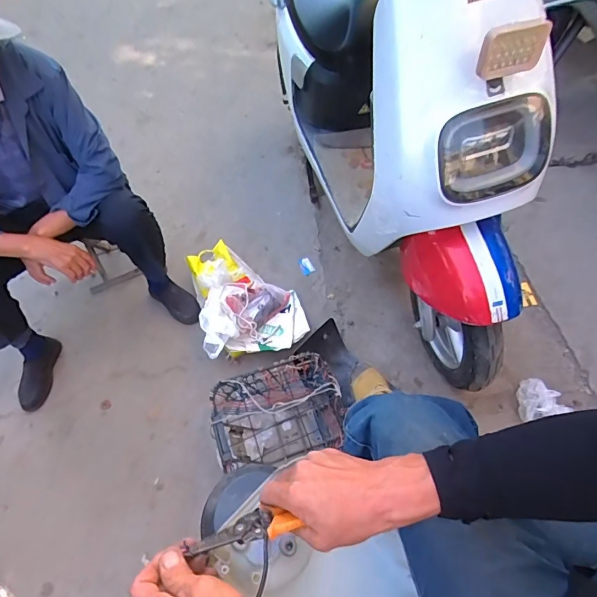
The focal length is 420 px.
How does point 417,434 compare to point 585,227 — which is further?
point 585,227

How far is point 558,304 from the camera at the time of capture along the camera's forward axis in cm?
128.7

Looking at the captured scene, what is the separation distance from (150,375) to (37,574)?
549 millimetres

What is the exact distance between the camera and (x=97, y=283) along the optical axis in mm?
1462

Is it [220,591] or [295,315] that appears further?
[295,315]

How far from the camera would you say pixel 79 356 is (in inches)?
51.77

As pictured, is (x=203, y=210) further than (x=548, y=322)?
Yes

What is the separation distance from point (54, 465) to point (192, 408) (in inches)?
15.99

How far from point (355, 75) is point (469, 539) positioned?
3.412 ft

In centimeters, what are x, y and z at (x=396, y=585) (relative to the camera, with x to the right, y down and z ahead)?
(12.6, 36.8, 53.2)

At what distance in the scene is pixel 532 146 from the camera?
32.85 inches

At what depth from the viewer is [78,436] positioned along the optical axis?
3.915 feet

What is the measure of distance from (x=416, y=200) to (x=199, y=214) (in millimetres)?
1006

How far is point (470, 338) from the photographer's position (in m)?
0.924

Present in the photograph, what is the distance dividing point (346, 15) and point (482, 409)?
3.522 feet

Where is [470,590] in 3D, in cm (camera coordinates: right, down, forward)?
(17.4, 29.5, 42.0)

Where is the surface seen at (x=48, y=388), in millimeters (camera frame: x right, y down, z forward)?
(-765, 277, 1264)

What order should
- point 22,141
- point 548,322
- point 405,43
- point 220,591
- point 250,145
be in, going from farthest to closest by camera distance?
point 250,145 → point 548,322 → point 22,141 → point 405,43 → point 220,591

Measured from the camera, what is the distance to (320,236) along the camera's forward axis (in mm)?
1571

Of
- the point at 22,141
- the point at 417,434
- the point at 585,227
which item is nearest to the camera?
the point at 417,434

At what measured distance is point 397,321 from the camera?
4.422 feet

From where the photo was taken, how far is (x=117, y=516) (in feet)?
3.495

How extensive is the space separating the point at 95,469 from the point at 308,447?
1.950ft
